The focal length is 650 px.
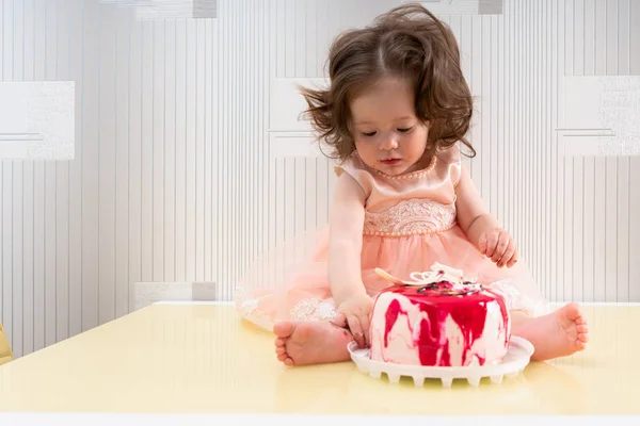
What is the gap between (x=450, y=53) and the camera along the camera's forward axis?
3.45 feet

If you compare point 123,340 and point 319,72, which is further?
point 319,72

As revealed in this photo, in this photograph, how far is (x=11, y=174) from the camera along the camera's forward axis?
1.38 metres

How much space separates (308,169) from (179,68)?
35 centimetres

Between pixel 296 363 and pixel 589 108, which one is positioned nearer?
pixel 296 363

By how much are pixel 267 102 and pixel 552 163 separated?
0.60m

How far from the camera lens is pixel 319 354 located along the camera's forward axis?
0.80 metres

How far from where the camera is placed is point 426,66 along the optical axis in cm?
99

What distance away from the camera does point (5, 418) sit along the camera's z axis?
598 millimetres

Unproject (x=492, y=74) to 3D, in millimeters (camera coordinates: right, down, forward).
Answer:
(354, -286, 1332)

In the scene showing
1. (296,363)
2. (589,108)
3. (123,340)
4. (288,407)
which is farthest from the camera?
(589,108)

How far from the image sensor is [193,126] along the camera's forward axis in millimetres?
1372

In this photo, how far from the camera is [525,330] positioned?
32.5 inches

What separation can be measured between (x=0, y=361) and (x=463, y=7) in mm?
1097

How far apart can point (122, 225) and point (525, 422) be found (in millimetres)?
1018

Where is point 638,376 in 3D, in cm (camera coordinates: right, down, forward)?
(37, 19, 74)

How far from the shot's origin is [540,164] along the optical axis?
133 centimetres

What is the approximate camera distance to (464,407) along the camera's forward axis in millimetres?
627

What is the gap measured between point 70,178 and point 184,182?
24 cm

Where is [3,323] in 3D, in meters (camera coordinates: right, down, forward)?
(-0.68, 0.24, 1.39)

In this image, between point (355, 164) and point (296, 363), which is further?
point (355, 164)

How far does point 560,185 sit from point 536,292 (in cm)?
38

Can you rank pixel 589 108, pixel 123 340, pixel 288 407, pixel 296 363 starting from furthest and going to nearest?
pixel 589 108 → pixel 123 340 → pixel 296 363 → pixel 288 407
